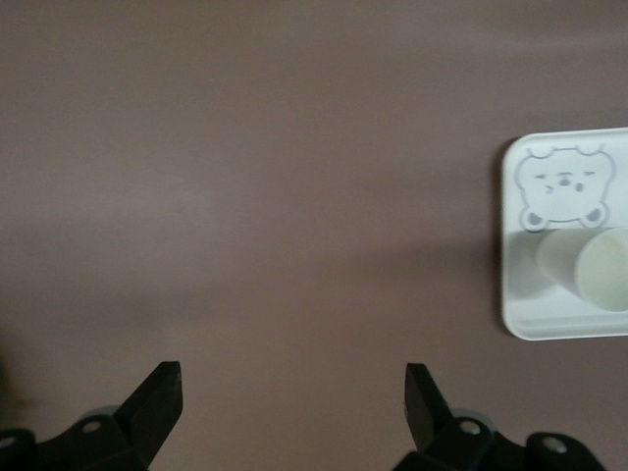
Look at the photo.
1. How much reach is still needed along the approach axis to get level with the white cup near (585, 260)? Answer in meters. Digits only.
0.166
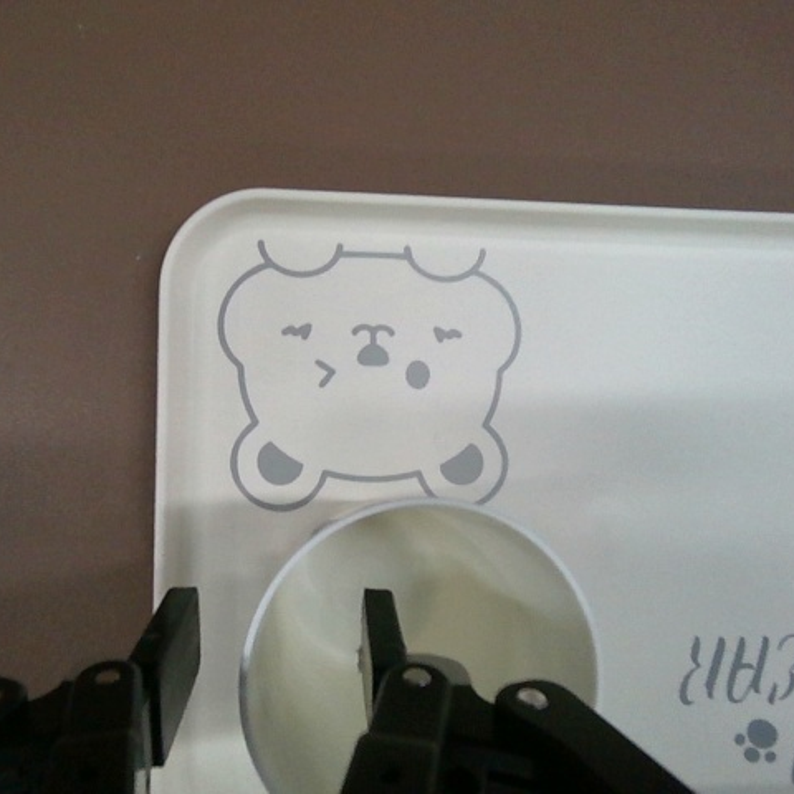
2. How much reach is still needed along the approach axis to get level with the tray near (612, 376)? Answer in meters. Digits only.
0.068
